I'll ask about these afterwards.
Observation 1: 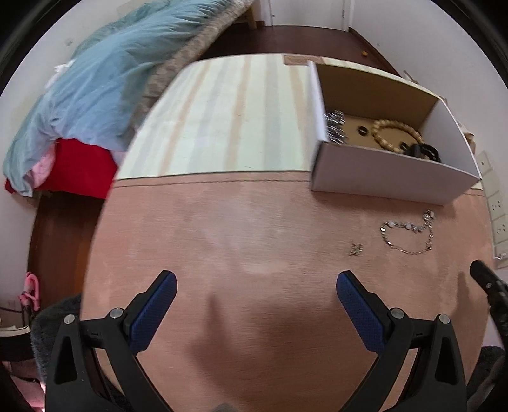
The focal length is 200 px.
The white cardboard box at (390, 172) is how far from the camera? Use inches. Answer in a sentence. The white cardboard box at (390, 172) sits about 4.8 inches away.
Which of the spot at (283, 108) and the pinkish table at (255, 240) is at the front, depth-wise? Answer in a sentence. The pinkish table at (255, 240) is nearer the lens.
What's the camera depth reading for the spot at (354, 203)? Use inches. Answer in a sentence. It's about 6.6 inches away.
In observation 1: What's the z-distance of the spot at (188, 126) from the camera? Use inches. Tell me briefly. 9.0 inches from the camera.
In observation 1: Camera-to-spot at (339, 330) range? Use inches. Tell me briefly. Depth: 5.2 inches.
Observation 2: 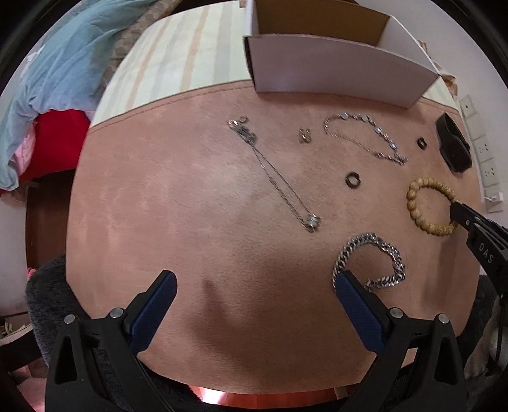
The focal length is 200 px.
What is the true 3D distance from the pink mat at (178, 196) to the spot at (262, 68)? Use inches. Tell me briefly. About 5.3 inches.
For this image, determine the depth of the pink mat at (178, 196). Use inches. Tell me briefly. Close to 6.4 inches.
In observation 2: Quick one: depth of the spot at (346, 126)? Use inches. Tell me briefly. Maybe 6.0 inches.
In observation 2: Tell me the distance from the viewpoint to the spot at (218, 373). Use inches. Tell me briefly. 5.6 inches.
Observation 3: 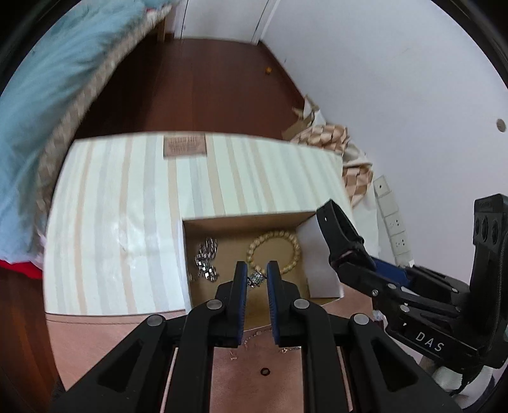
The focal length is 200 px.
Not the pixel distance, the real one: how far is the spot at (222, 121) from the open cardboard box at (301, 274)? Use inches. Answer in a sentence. The distance is about 36.9 inches.
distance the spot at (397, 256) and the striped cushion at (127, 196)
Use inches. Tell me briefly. About 36.6 inches.
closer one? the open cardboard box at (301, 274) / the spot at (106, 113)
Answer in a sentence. The open cardboard box at (301, 274) is closer to the camera.
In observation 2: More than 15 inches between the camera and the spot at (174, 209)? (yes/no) No
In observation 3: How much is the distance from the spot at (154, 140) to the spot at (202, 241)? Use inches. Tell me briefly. Estimated: 7.8 inches.
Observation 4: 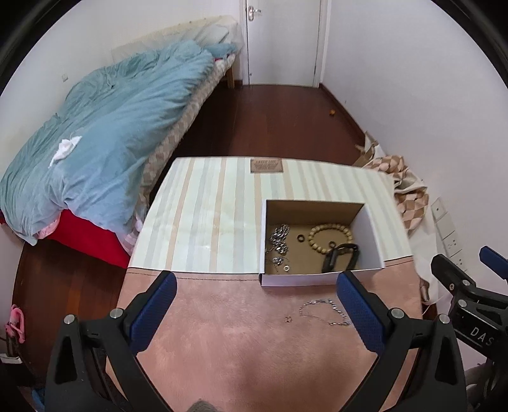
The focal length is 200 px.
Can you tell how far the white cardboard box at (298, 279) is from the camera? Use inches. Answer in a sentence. It's 10.0 inches away.
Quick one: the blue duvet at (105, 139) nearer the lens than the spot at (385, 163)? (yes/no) Yes
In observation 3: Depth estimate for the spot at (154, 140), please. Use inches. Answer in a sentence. The camera is 11.4 inches from the spot at (154, 140).
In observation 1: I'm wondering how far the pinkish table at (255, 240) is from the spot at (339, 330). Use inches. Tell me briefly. ~4.3 inches
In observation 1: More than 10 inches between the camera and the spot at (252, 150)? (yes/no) No
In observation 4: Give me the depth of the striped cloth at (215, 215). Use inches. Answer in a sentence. The depth is 14.7 inches.
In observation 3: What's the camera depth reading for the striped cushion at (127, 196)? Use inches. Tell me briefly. About 9.6 inches.
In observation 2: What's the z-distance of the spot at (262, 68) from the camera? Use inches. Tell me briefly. Maybe 5.1 inches.
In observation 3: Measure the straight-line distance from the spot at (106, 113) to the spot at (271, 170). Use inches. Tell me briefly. About 42.9 inches apart.
